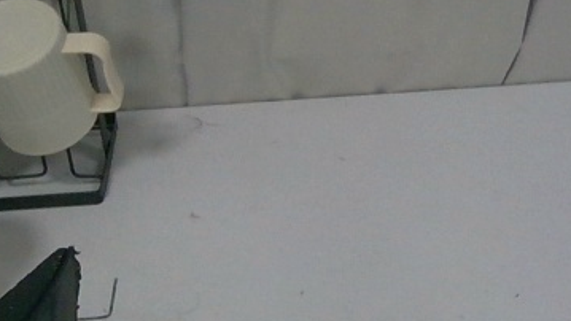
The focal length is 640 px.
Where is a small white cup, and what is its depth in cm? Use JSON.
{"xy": [24, 69], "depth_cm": 42.6}
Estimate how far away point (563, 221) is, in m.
0.50
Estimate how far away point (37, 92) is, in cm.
44.4
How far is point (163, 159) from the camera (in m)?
0.58
